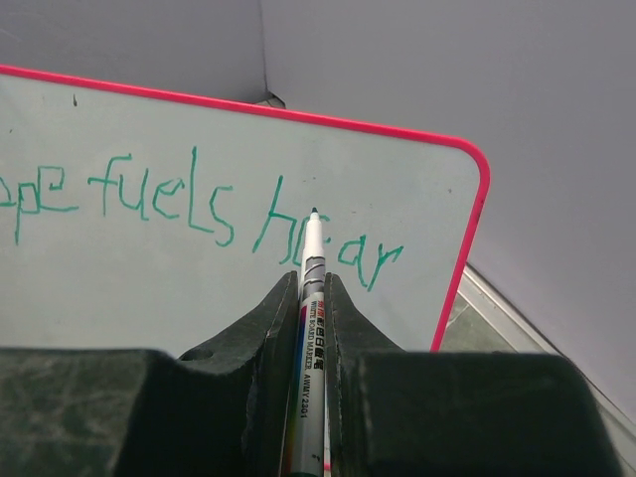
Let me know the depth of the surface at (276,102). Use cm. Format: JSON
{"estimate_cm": 77.6}
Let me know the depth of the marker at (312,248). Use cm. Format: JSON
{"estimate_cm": 16.5}
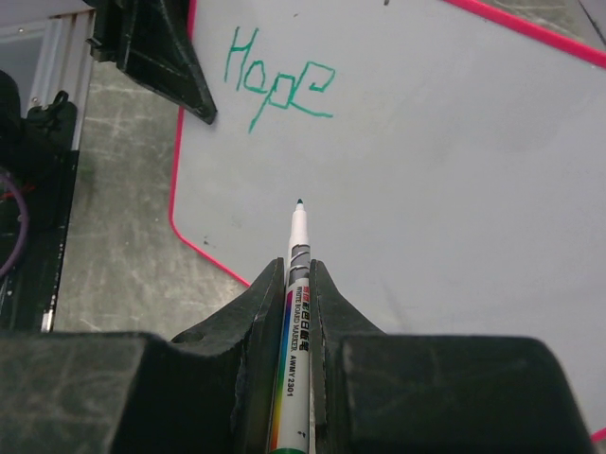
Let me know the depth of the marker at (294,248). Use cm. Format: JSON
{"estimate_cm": 15.9}
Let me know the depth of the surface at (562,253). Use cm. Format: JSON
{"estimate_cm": 22.8}
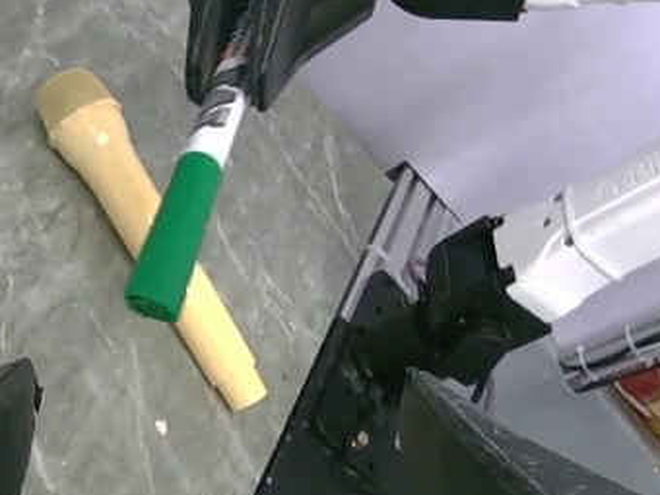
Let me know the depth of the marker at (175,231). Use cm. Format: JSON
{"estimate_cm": 15.1}
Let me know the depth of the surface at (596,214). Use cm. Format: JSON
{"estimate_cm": 46.3}
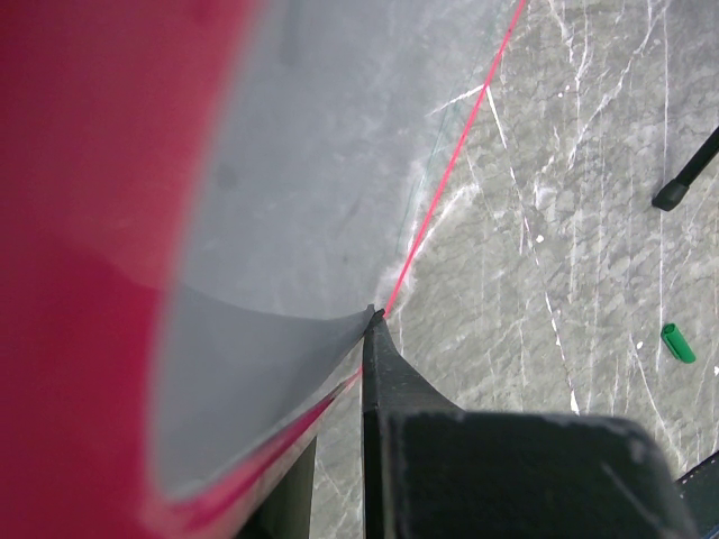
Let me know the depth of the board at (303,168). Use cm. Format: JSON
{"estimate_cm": 27.4}
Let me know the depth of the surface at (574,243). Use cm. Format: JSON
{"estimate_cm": 36.1}
